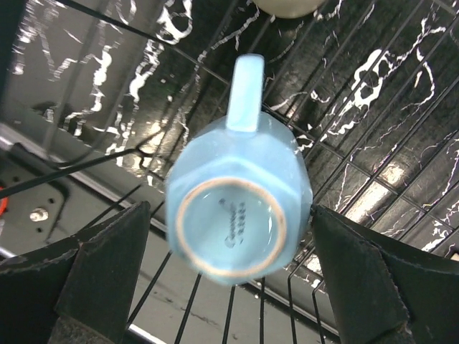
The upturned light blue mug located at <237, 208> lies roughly 3.6 cm from the fingertips.
